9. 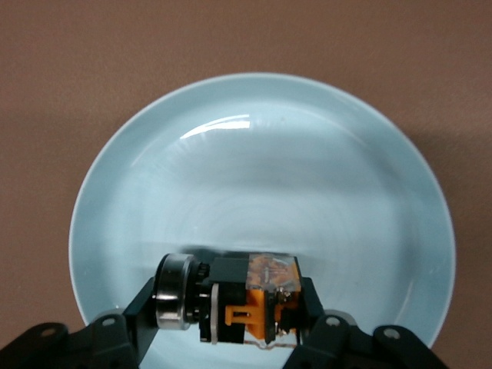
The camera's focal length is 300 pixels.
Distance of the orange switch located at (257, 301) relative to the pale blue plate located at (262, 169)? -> Estimated: 6.2 cm.
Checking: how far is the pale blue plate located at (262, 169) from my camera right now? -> The camera is 15.0 cm from the pale blue plate located at (262, 169).
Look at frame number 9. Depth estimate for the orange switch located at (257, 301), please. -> 12.6 cm or so.
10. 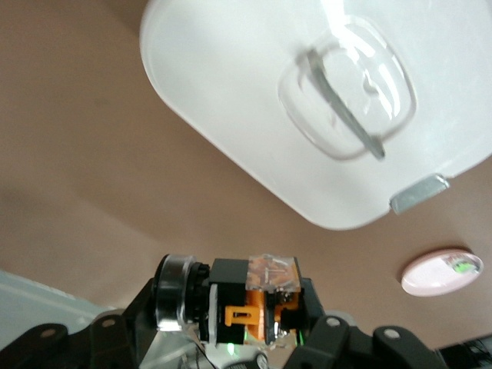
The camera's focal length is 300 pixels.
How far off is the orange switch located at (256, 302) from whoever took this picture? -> Around 12.5 cm.
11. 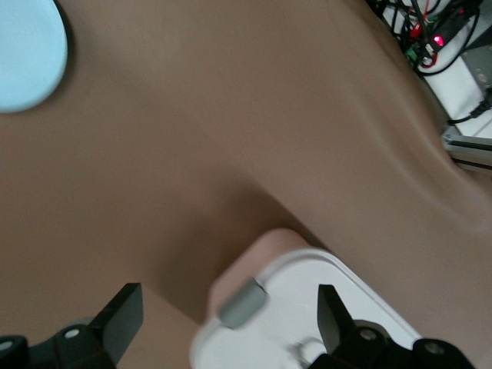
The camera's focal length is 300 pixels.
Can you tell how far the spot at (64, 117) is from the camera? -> 41.9 cm, roughly.
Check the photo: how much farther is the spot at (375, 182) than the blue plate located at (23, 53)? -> Something like 12.0 cm.
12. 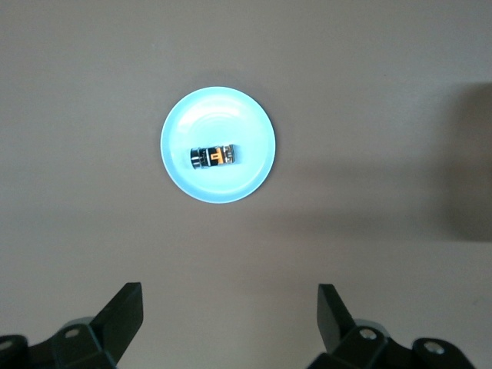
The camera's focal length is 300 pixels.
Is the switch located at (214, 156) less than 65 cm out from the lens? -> Yes
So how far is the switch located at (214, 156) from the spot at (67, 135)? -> The distance is about 26.3 cm.
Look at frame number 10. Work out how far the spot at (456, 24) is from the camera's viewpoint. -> It's about 22.0 cm away.
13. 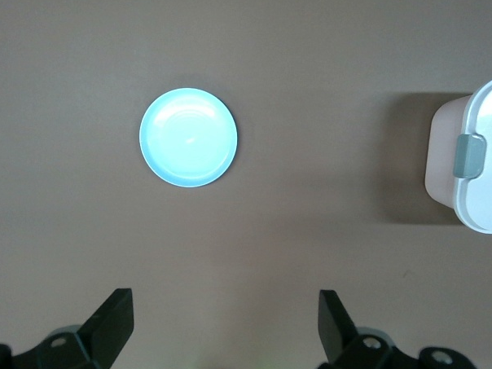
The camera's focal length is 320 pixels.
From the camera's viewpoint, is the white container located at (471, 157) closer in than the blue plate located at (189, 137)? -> Yes
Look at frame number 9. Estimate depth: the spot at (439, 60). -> 14.1 cm from the camera.
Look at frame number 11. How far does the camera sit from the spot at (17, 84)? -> 39.6 cm, roughly.
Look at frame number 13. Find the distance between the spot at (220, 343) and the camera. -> Its depth is about 68.0 cm.
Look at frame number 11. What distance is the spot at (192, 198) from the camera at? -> The camera is 47.4 cm from the spot at (192, 198).
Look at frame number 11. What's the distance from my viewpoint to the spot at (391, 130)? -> About 48.8 cm from the camera.
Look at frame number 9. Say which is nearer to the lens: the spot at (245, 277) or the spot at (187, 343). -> the spot at (245, 277)
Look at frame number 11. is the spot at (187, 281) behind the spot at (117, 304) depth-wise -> Yes
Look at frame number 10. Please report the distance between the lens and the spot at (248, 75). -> Somewhere near 24.0 cm.
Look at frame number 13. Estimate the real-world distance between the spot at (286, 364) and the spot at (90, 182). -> It's about 56.8 cm.
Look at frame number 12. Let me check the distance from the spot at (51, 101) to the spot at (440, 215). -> Estimated: 68.3 cm.
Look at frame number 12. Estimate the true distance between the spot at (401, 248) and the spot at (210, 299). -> Estimated: 34.7 cm.
